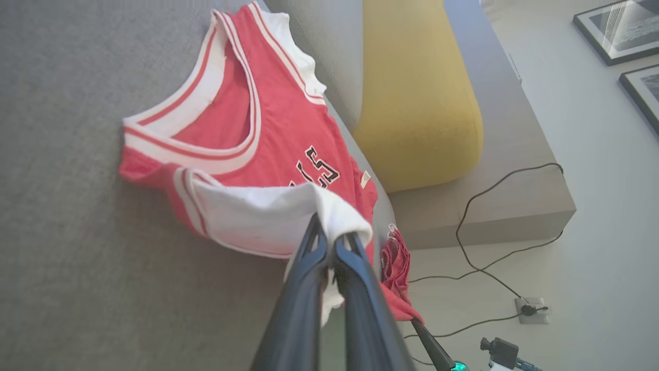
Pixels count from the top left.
the spot at pixel (85,165) z distance from camera: 12.9cm
nearest to cam (the spot at pixel (99,189)|the spot at pixel (520,260)): the spot at pixel (99,189)
the spot at pixel (128,332) observed depth: 14.1cm
the spot at pixel (85,165) distance from the spot at pixel (99,189): 1.4cm
d(the spot at pixel (520,260), the spot at pixel (459,253)): 21.2cm
the spot at pixel (135,29) camera distance: 16.0cm
farther object (the spot at pixel (459,253) | the spot at pixel (433,59)): the spot at pixel (459,253)
